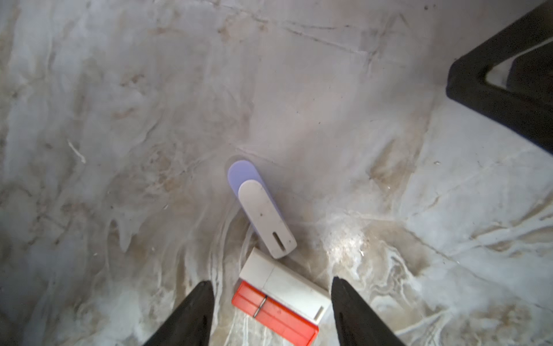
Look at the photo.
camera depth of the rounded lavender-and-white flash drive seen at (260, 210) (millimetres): 116
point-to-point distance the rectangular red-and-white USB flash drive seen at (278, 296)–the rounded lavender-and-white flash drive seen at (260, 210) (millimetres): 47
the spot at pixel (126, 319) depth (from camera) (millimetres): 126
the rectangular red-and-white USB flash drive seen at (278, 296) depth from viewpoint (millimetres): 112
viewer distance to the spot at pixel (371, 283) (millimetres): 116
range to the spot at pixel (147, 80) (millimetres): 113
